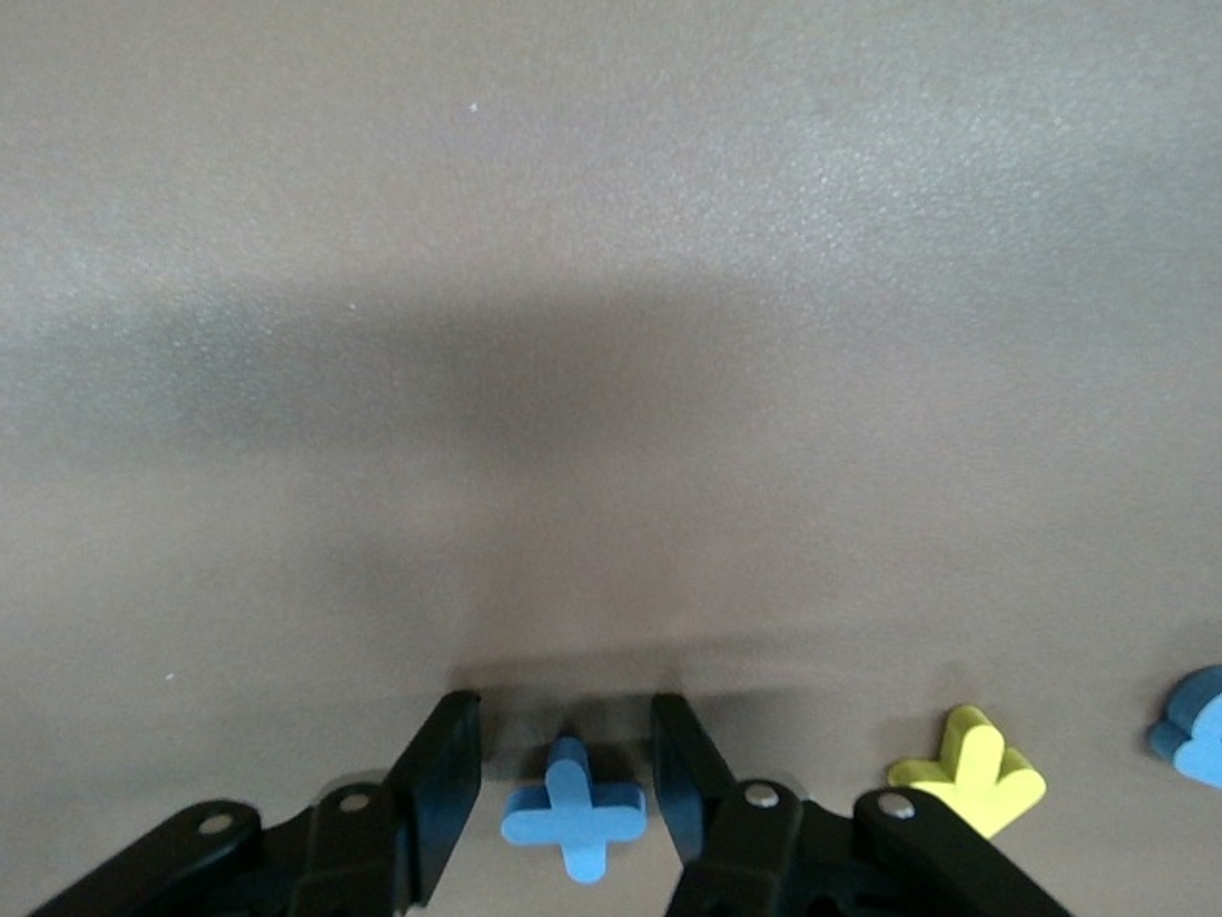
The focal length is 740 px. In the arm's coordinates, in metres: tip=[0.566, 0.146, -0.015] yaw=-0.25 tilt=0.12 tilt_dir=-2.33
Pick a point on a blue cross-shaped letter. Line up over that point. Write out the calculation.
Blue cross-shaped letter: at (569, 812)
Where the gripper would land: (566, 730)
Error right in the image: about 0.003 m
Error up in the image: about -0.008 m
Image right, in the arm's axes = (cos(yaw), sin(yaw)) = (cos(-0.25), sin(-0.25)) = (0.969, -0.247)
Image up, in the arm's axes = (-sin(yaw), cos(yaw)) = (0.247, 0.969)
Move = error right * image right + error up * image up = 0.003 * (0.969, -0.247) + (-0.008) * (0.247, 0.969) = (0.001, -0.008) m
New position = tip + move = (0.566, 0.146) + (0.001, -0.008) = (0.567, 0.138) m
Length of the move = sqrt(0.001^2 + (-0.008)^2) = 0.008 m
Already lined up (within 0.02 m)? 0.008 < 0.02, so yes
